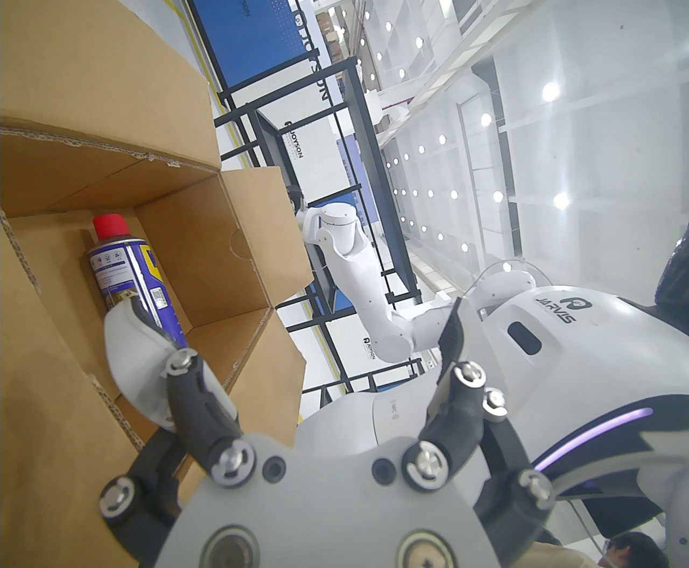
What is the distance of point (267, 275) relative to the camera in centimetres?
44.4

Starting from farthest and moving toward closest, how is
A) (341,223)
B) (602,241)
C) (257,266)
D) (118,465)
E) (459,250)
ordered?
(459,250), (602,241), (341,223), (257,266), (118,465)

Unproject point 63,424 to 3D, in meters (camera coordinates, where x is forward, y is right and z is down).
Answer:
(0.103, -0.117, 0.060)

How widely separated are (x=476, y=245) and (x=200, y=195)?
6.565 meters

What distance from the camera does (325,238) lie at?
54.6 cm

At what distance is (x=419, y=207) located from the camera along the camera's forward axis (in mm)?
6830

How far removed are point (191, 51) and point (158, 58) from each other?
293.6cm

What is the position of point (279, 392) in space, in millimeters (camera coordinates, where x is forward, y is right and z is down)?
(335, -66, 136)

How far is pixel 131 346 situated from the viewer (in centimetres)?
8.6

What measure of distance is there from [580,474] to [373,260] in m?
0.452

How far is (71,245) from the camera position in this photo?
11.08 inches

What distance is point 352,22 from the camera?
14.780 feet

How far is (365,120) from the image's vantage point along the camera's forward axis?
0.795 m

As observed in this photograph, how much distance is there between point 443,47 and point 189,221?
6.095 meters

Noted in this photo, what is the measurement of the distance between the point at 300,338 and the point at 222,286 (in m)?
2.542

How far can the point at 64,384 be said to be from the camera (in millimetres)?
112

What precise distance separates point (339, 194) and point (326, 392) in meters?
2.161

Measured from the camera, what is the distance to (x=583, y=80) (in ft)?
11.150

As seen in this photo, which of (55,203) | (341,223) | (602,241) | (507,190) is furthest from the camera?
(507,190)

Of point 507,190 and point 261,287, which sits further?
point 507,190

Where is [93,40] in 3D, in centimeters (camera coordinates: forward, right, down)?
(16.3, -17.2, -18.2)

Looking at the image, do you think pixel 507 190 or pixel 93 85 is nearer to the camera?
pixel 93 85

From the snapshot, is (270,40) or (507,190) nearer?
(270,40)
